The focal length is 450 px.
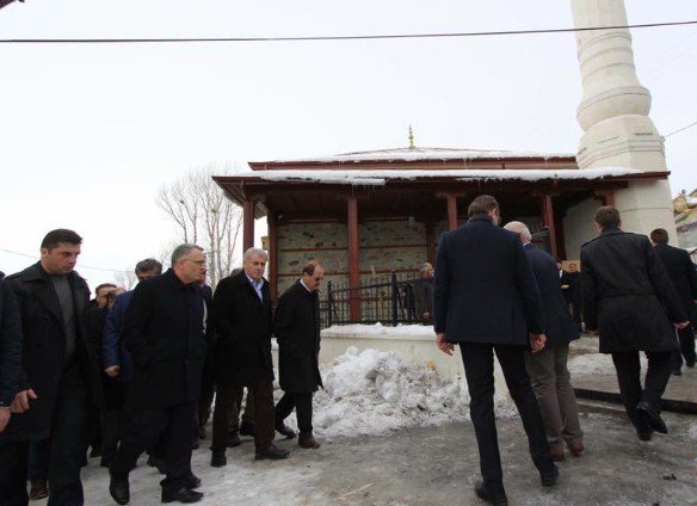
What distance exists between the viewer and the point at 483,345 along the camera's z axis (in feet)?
9.05

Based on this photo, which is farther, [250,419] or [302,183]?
[302,183]

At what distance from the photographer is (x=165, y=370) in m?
3.05

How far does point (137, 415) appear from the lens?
3.01m

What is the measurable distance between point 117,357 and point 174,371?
113 cm

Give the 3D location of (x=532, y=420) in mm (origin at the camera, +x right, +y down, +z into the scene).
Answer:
(1132, 1026, 2734)

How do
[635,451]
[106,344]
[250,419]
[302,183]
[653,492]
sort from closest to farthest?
[653,492] → [635,451] → [106,344] → [250,419] → [302,183]

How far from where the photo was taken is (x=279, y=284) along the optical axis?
1477cm

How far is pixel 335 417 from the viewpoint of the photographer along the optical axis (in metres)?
4.73

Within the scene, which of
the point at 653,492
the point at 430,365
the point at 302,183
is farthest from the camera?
the point at 302,183

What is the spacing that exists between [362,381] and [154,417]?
9.14 ft

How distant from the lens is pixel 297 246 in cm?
1506

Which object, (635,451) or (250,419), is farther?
(250,419)

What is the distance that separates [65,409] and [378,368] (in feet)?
11.2

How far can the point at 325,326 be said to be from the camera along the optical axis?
36.7 ft

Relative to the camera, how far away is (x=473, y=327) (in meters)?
2.73

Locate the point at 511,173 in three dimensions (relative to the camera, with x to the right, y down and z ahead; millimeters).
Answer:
(4389, -2143, 11864)

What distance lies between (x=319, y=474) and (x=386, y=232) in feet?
40.7

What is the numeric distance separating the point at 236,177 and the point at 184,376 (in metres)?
8.47

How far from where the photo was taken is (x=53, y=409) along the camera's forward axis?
2.74m

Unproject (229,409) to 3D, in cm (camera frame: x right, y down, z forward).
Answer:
(-101, 134, 387)

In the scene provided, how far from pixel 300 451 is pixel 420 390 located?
1.79 meters

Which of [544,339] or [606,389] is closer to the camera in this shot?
[544,339]
